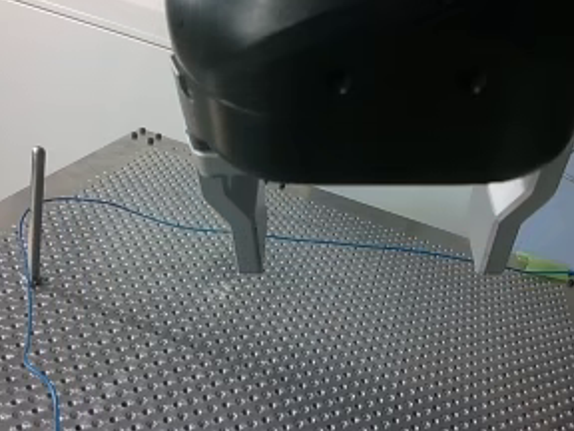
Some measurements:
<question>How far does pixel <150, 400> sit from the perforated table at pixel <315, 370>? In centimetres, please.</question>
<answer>17.5</answer>
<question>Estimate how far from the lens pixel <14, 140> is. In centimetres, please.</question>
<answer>176.3</answer>
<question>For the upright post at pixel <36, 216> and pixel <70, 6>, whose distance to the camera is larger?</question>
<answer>pixel <70, 6></answer>
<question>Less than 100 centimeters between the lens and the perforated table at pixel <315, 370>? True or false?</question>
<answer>True.</answer>
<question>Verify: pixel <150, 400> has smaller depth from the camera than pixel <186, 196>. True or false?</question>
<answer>True.</answer>
